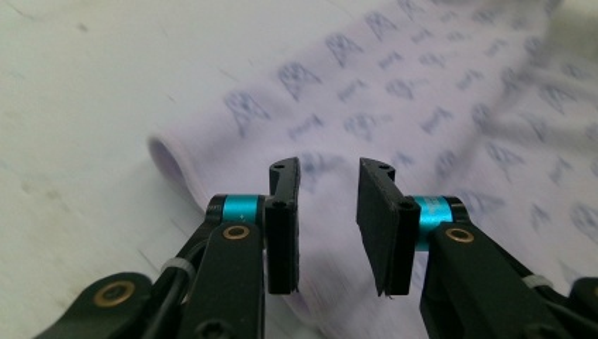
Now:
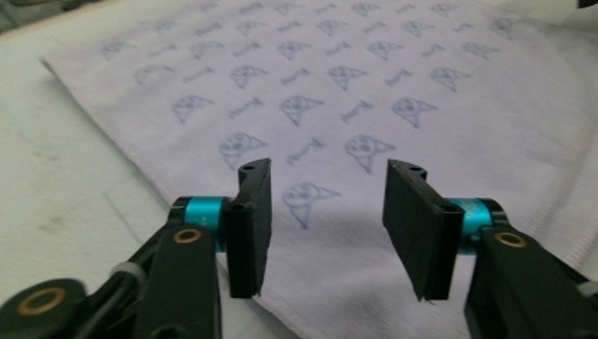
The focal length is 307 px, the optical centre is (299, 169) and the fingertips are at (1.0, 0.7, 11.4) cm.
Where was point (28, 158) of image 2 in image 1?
[15, 194]
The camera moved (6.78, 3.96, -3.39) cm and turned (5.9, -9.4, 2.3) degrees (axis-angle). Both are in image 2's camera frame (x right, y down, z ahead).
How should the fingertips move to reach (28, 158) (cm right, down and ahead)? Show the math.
Same point in image 1: (15, 194)
Lens distortion: small
Without the rotation = (15, 194) rotated by (-5.9, 9.4, -2.3) degrees = (95, 230)
Parallax in y = 230 - 158 = 72 px
Pixels from centre = 230 - 169 = 61 px
Depth = (focal length × move down - pixels from centre × move ahead) / parallax = (307 × 3.96 - 61 × (-3.39)) / 72 = (1215.72 - (-206.79)) / 72 = 1422.51 / 72 = 19.8 cm
Right of the camera = (x - centre x) × depth / focal length = (28 - 299) × 19.8 / 307 = -17.5 cm
Down from the camera = (y - centre y) × depth / focal length = (158 - 169) × 19.8 / 307 = -0.7 cm
Offset = (right, down, depth) - fingertips = (-17.5, -0.7, 19.8) - (1.0, 0.7, 11.4) = (-18.5, -1.4, 8.4) cm
Would closing now pinch that exact spot? no
